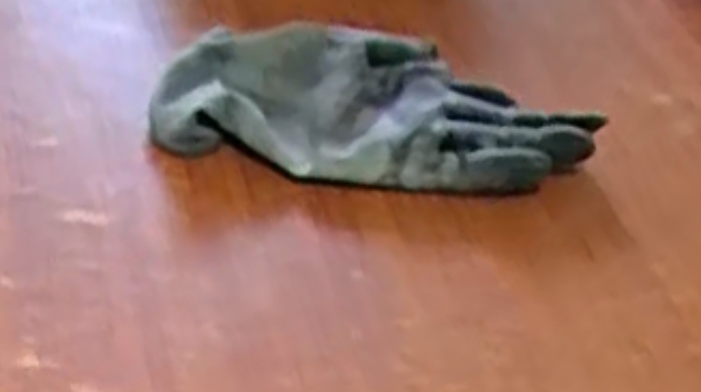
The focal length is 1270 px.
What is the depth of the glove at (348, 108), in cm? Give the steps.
Endpoints: (157, 81), (597, 133)
True span ≈ 21.7 cm
Apparent span = √((597 - 157)² + (133 - 81)²) = 443 px
Distance from the camera = focal length · true span / apparent span = 1270 · 21.7 / 443 = 62.2 cm
